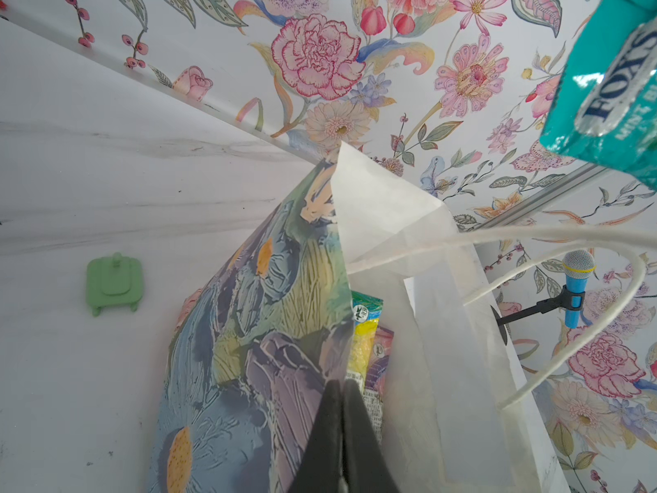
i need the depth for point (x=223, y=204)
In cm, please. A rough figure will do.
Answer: 42
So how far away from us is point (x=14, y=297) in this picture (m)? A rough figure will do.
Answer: 0.26
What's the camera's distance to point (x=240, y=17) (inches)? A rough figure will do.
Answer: 16
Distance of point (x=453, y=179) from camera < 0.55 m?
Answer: nope
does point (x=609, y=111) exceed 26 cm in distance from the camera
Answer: nope
